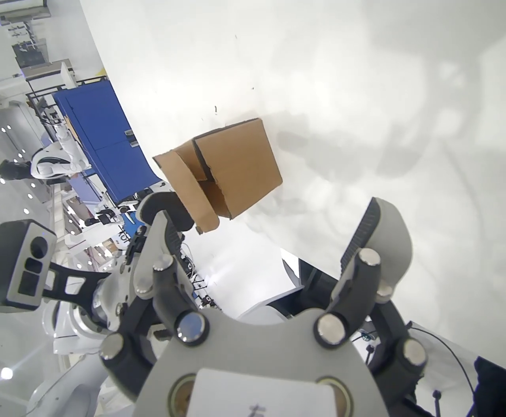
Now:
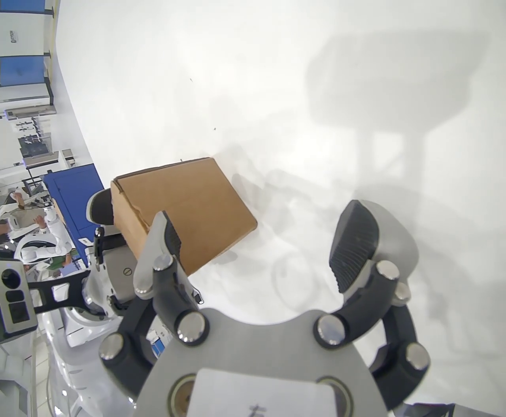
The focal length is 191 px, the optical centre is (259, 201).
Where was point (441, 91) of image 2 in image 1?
[427, 106]
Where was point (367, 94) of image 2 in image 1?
[380, 94]
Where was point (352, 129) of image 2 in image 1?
[363, 116]
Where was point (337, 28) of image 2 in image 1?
[373, 35]
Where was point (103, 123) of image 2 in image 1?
[129, 48]
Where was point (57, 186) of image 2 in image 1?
[70, 105]
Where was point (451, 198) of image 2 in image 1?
[412, 176]
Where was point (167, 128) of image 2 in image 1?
[206, 73]
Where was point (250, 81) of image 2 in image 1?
[294, 54]
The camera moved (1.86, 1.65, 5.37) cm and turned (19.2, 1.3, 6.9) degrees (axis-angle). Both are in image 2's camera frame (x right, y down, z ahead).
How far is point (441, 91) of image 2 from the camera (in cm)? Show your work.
Same point in image 1: (427, 106)
Lens distortion: too large to triangulate
Depth ~ 7.4 cm
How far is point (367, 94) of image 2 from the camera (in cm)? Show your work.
Same point in image 1: (380, 94)
Lens distortion: small
With the camera's turn undone = (380, 94) rotated by (-19.2, -1.3, -6.9) degrees = (351, 157)
Parallax in y = 157 - 94 = 63 px
Pixels from centre = 157 - 201 = -44 px
Depth = (focal length * move down - pixels from centre * move ahead) / parallax = (191 * 1.65 - (-44) * 5.37) / 63 = (315.15 - (-236.28)) / 63 = 551.43 / 63 = 8.8 cm
